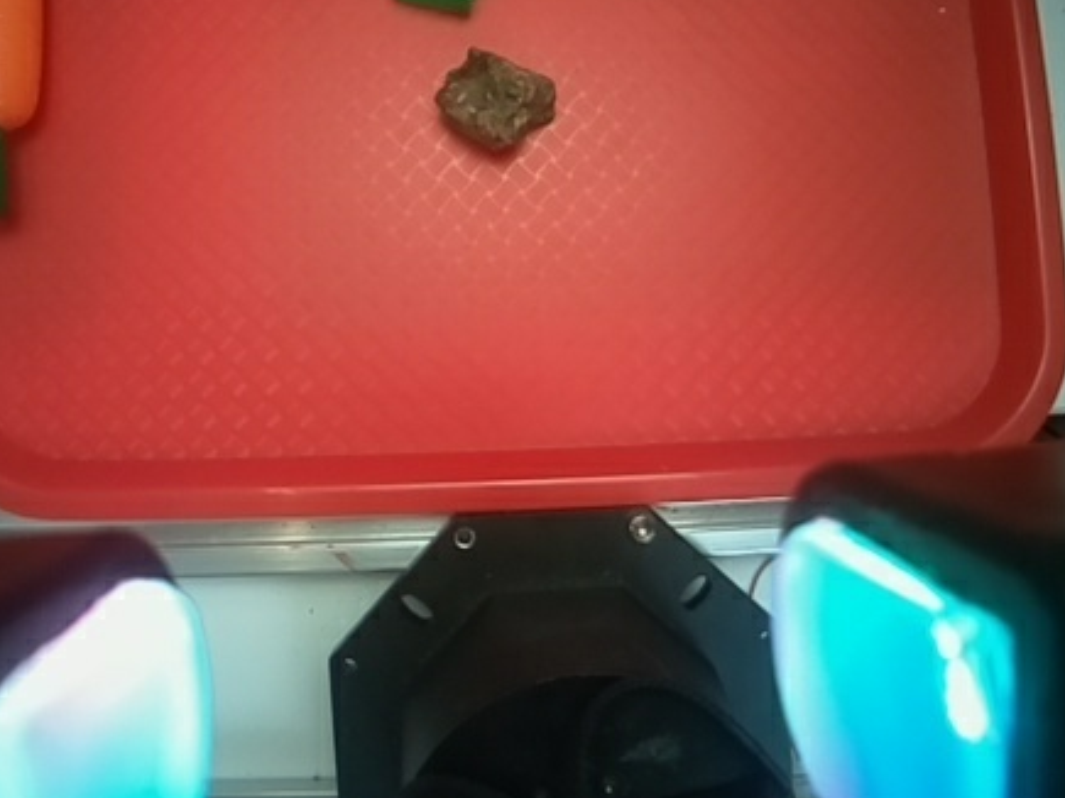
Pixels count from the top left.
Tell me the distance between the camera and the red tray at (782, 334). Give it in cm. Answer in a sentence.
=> It's 26.6 cm away.
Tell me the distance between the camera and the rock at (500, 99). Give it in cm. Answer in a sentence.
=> It's 26.1 cm away.
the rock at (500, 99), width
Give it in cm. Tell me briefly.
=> Roughly 3.6 cm.
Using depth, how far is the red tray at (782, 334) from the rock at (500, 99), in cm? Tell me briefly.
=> About 12.0 cm apart.
